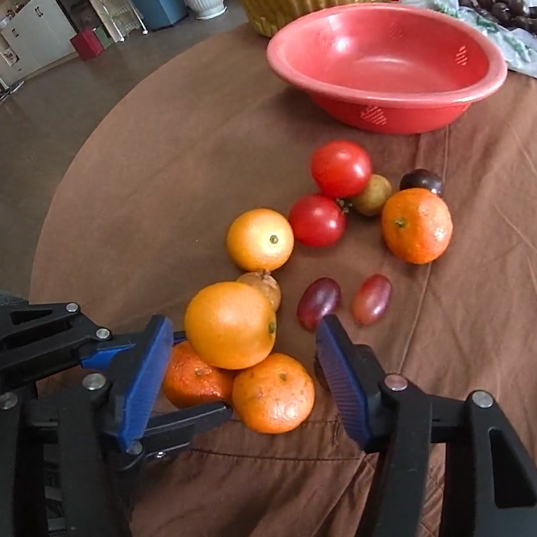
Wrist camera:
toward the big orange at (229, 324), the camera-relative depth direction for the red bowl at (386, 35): closer
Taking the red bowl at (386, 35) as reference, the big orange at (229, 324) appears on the left side in the photo.
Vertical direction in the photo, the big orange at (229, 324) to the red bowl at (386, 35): up.
